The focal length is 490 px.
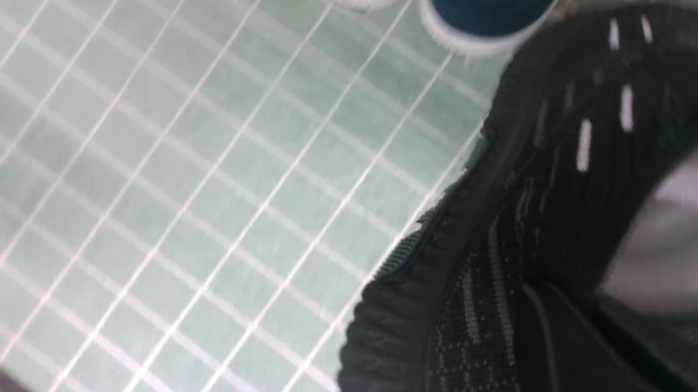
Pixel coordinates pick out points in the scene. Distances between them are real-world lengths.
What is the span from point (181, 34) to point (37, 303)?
249 millimetres

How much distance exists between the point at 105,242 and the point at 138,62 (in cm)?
14.8

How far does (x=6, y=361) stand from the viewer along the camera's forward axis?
406 millimetres

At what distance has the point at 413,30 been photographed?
37.3 cm

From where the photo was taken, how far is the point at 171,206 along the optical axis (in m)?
0.395

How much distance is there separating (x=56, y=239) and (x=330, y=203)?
0.748 ft

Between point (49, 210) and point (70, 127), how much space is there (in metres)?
0.071

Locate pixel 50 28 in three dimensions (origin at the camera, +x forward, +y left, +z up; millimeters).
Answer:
(412, 249, 143)

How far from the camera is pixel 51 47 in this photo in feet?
1.349

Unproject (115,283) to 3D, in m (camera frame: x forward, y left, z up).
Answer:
(0.398, 0.187, -0.067)

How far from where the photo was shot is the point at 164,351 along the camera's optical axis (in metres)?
0.391

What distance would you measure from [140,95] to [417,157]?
22.7 centimetres

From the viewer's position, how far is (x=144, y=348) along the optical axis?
0.393m

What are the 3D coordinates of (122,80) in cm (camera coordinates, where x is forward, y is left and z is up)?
(40.2, 18.4, 9.7)

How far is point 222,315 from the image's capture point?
38.6 cm

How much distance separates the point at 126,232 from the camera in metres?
0.399

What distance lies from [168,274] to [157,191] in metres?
0.067

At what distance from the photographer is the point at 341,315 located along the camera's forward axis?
0.374m
